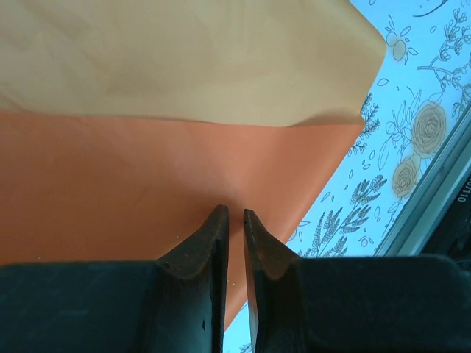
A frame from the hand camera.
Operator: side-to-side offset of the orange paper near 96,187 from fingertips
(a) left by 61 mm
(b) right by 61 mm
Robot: (a) left by 61 mm
